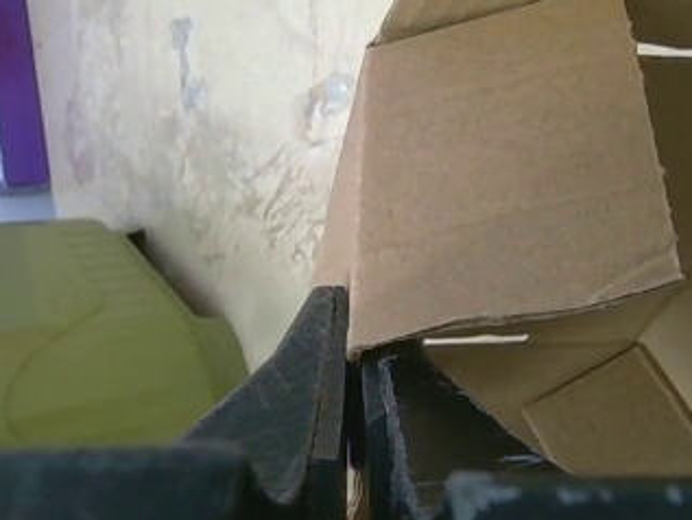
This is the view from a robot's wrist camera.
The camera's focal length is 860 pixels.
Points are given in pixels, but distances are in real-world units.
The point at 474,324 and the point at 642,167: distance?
2.9 cm
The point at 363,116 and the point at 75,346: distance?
34.3 cm
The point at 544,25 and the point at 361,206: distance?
3.8 cm
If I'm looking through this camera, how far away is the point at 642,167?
10.8 cm
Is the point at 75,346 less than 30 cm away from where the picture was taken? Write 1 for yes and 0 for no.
0
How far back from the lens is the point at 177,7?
49.6 cm
